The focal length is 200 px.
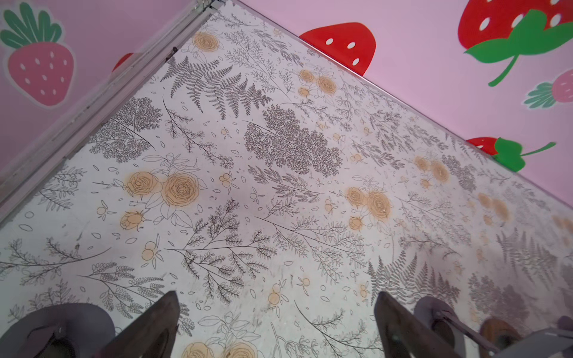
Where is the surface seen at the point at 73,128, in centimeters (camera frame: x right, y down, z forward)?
(-26.9, -7.4, 26.3)

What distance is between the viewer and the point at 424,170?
14.43 inches

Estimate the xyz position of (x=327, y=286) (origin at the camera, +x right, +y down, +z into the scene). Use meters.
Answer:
(0.060, 0.112, 0.245)

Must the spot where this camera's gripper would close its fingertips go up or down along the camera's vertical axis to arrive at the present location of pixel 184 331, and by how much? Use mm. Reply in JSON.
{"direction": "down", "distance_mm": 77}

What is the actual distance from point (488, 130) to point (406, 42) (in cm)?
26.8

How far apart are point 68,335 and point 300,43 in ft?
1.64

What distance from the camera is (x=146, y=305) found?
0.19 m

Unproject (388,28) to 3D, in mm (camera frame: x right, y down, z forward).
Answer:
(201, -272, 366)

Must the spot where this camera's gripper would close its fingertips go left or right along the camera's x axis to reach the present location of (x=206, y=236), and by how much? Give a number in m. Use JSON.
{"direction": "left", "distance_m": 0.080}

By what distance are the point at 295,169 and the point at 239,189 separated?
0.281 ft

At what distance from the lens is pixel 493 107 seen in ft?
1.32

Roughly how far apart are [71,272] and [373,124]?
45.0 cm

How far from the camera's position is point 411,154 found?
0.37 m

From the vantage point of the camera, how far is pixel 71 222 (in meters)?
0.20

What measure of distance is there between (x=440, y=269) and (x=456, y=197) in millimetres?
144

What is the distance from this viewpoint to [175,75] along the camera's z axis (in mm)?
286

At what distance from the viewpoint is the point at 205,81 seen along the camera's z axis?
29.9cm

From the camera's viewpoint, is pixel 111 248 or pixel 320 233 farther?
pixel 320 233

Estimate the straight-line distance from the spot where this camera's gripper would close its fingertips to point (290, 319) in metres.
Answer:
0.15

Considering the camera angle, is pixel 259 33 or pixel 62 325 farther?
pixel 259 33

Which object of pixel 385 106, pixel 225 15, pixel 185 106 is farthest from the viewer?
pixel 385 106

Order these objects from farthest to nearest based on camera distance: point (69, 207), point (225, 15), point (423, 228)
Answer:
point (225, 15)
point (423, 228)
point (69, 207)

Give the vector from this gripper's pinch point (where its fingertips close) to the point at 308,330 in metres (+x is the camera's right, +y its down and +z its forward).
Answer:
(0.034, 0.096, 0.128)

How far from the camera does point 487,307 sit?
30.1cm

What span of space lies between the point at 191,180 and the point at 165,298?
6.91 inches

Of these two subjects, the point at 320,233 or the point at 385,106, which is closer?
the point at 320,233

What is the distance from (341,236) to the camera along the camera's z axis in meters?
0.27
